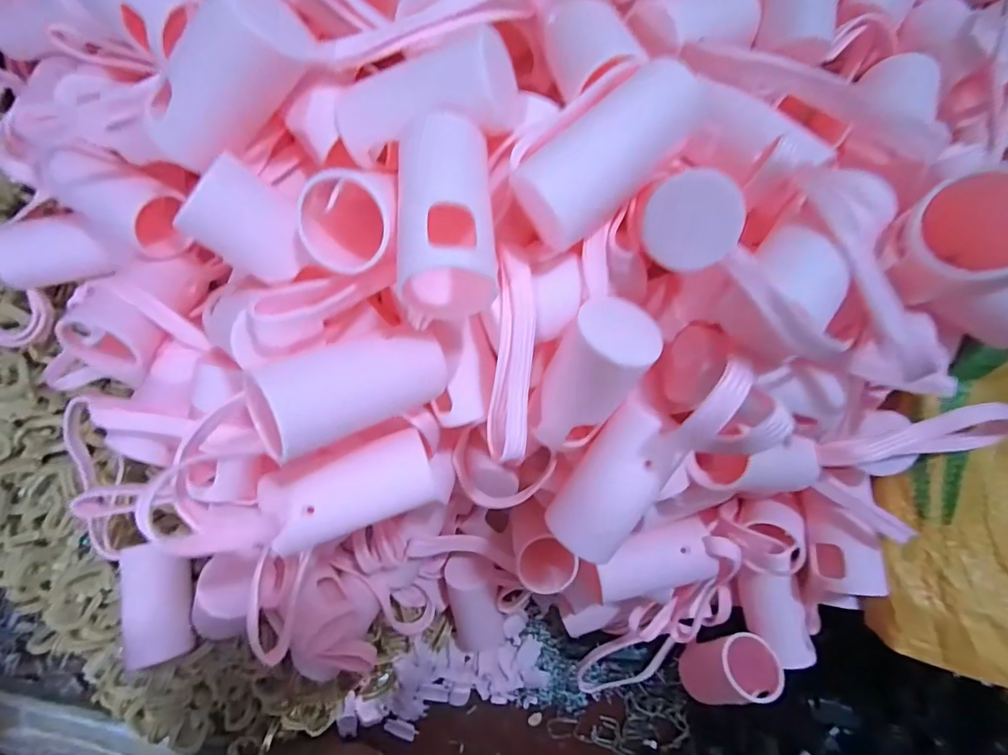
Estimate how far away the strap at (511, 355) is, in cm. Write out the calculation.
Opposite edges: (521, 260), (505, 462)
Actual span ~ 7.3 cm
Span in pixels = sqrt((521 - 505)**2 + (462 - 260)**2) = 203 px
Focal length ~ 450 px
Distance from the camera = focal length * actual span / span in pixels = 450 * 7.3 / 203 = 16.2 cm
